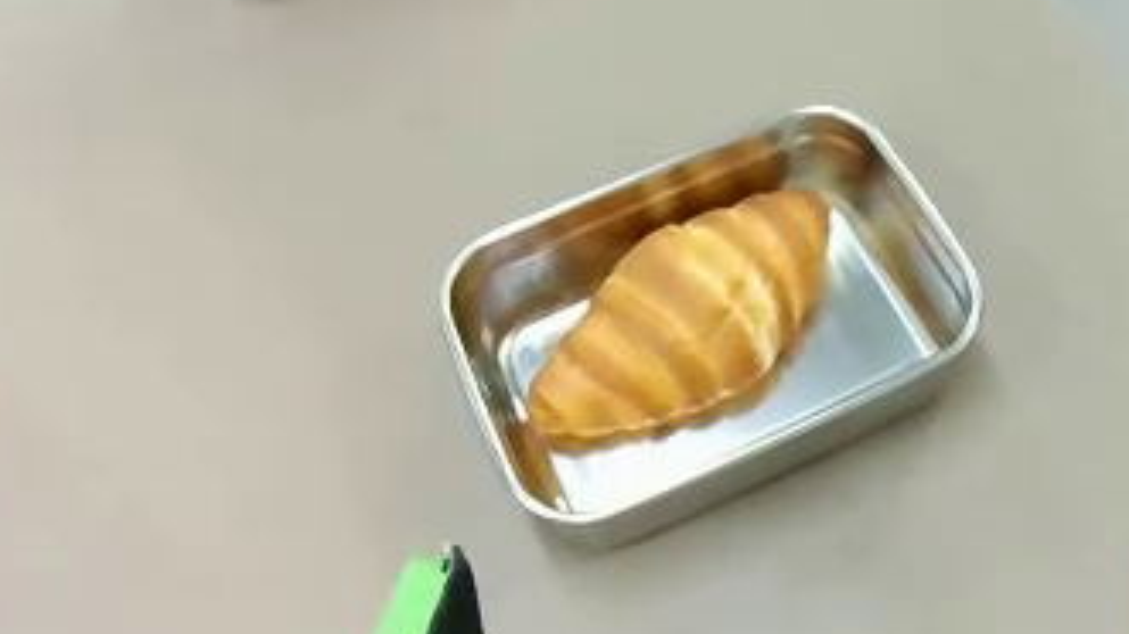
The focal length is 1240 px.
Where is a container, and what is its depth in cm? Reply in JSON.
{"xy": [796, 427], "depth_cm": 43.2}
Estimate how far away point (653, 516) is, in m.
0.44
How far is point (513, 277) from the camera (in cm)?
48.2
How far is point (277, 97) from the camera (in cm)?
59.5
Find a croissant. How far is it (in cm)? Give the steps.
Position in the image: (711, 298)
Opposite edges: (528, 398), (827, 249)
Apparent span = sqrt((827 - 528)^2 + (398 - 249)^2) = 334 px
Real span: about 13.2 cm
Depth = focal length * real span / apparent span = 1240 * 13.2 / 334 = 49.0 cm
